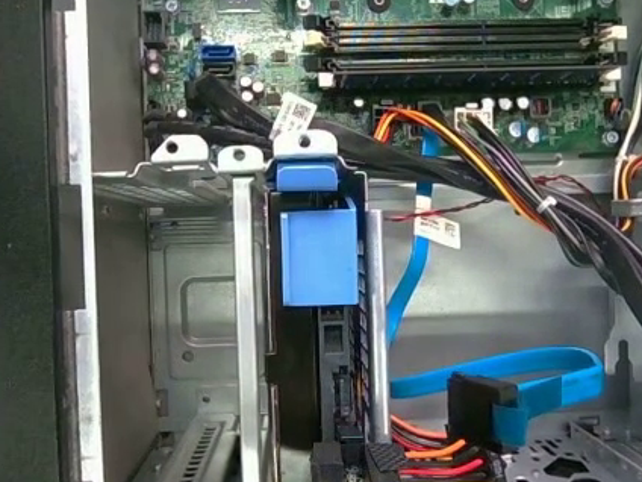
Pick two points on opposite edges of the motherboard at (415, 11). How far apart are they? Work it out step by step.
Actual span ~ 24.4 cm
Edge pixels: (144, 11), (617, 11)
Apparent span = 617 - 144 = 473 px
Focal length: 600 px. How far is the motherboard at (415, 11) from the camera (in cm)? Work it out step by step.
Distance = focal length * actual span / apparent span = 600 * 24.4 / 473 = 31.0 cm
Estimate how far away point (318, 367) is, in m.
0.17
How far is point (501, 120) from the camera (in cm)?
30.8
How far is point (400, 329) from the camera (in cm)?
32.7
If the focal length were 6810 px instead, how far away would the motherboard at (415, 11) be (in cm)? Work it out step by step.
Distance = focal length * actual span / apparent span = 6810 * 24.4 / 473 = 351.3 cm
